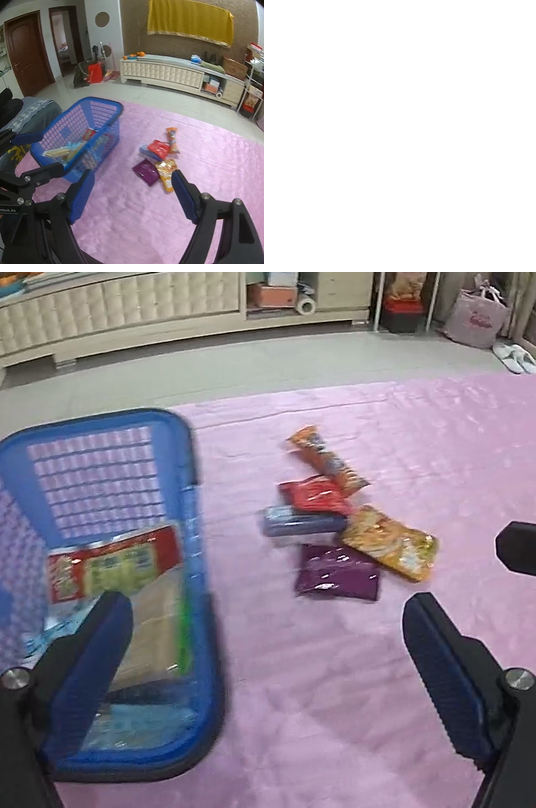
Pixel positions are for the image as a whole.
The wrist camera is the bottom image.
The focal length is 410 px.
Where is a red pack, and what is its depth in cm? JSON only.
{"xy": [316, 494], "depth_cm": 38.6}
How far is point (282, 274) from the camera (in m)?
1.501
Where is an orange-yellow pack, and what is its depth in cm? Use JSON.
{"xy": [392, 540], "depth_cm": 36.7}
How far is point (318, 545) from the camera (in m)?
0.369
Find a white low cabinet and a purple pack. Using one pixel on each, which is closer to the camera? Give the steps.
White low cabinet: at (166, 298), depth ≈ 142.3 cm
Purple pack: at (336, 574), depth ≈ 34.6 cm
Comparison: 34.6 < 142.3
Closer: purple pack
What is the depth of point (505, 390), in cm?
59.3
